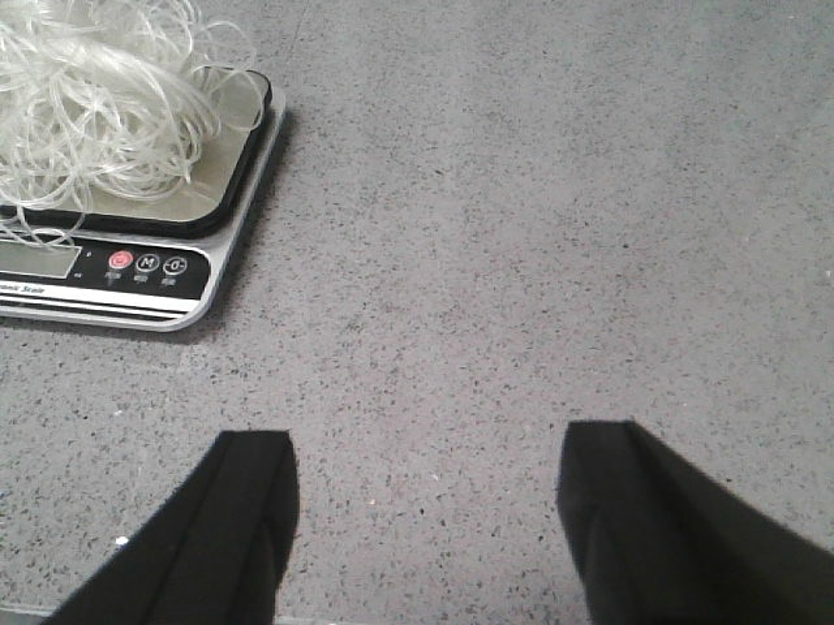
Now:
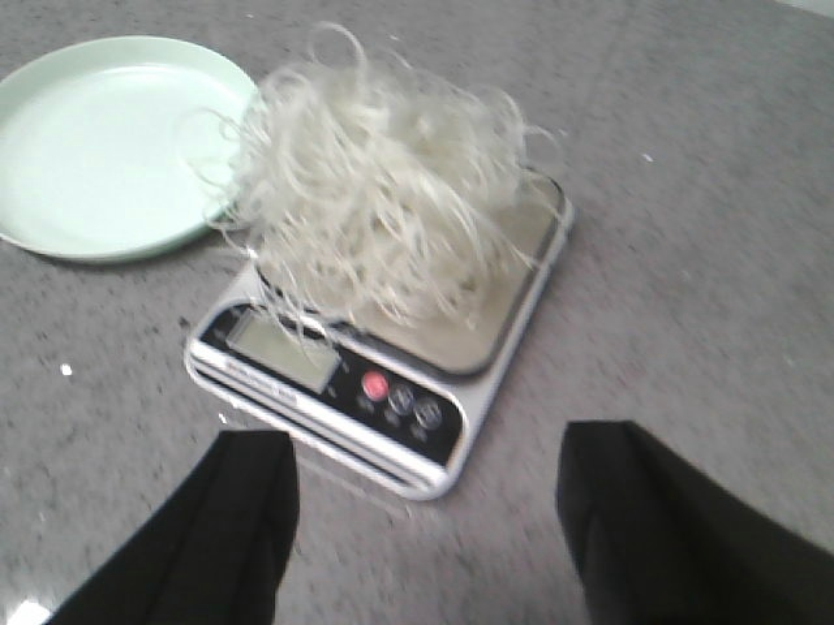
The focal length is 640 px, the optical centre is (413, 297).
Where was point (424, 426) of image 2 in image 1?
[171, 274]
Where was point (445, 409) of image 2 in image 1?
[190, 258]
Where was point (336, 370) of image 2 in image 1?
[80, 258]
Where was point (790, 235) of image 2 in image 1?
[479, 82]
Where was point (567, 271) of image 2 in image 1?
[298, 149]
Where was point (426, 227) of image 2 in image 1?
[115, 93]
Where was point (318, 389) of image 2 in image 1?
[64, 277]
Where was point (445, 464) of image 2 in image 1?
[197, 298]
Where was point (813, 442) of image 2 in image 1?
[520, 211]
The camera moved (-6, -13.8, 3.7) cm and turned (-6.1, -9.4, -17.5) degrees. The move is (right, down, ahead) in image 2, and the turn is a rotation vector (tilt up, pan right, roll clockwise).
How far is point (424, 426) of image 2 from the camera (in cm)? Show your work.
Match in image 1: (171, 274)
Lens distortion: small
Corrected for the turn = (171, 274) rotated by (6.1, 9.4, 17.5) degrees = (308, 154)
Disparity in y = 154 - 426 = -272 px
Pixels from centre = 154 - 297 = -143 px
Depth = (focal length · move down - pixels from centre · move ahead) / disparity = (640 · (-13.8) - (-143) · 3.7) / (-272) = (-8832 - (-529.1)) / (-272) = -8302.9 / (-272) = 30.5 cm
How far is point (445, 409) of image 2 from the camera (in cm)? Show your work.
Match in image 1: (190, 258)
Lens distortion: small
Corrected for the turn = (190, 258) rotated by (6.1, 9.4, 17.5) degrees = (330, 144)
Disparity in y = 144 - 409 = -265 px
Pixels from centre = 144 - 297 = -153 px
Depth = (focal length · move down - pixels from centre · move ahead) / disparity = (640 · (-13.8) - (-153) · 3.7) / (-265) = (-8832 - (-566.1)) / (-265) = -8265.9 / (-265) = 31.2 cm
